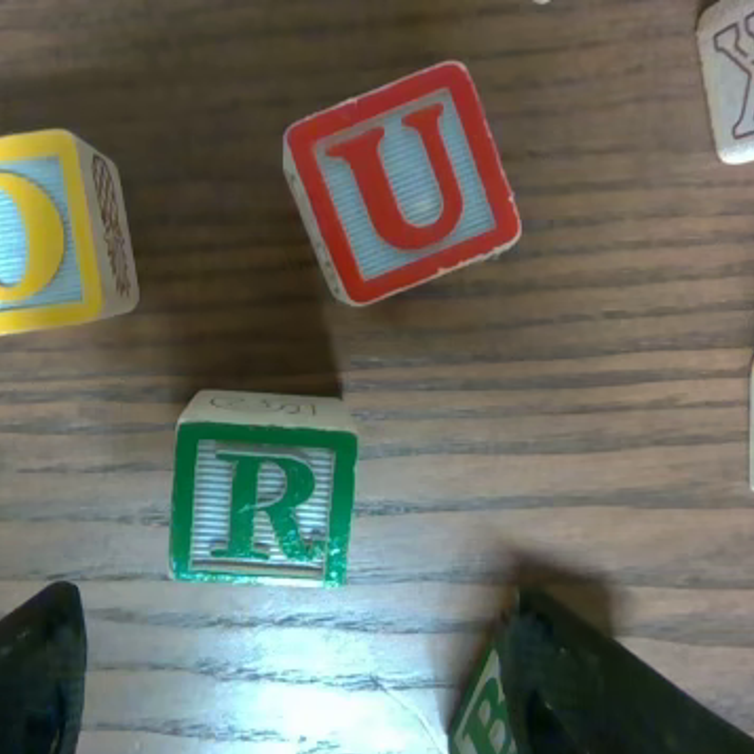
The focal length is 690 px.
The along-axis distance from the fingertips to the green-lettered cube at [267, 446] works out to 2.4cm.
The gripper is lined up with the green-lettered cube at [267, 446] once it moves 0.3cm to the left and 1.4cm up.
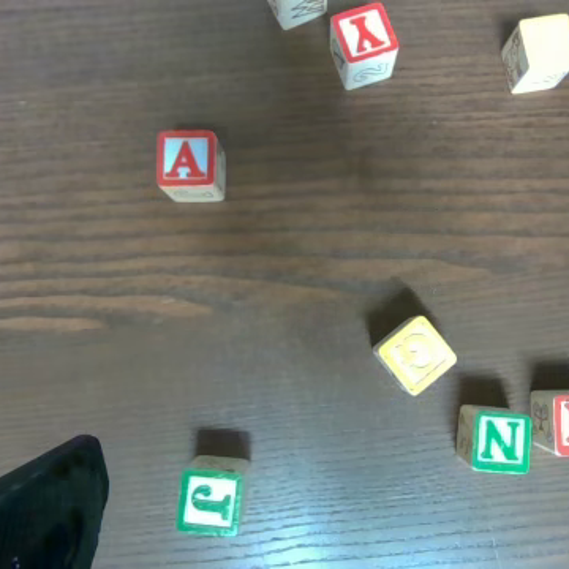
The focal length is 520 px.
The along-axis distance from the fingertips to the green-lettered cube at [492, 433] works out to 12.9cm.
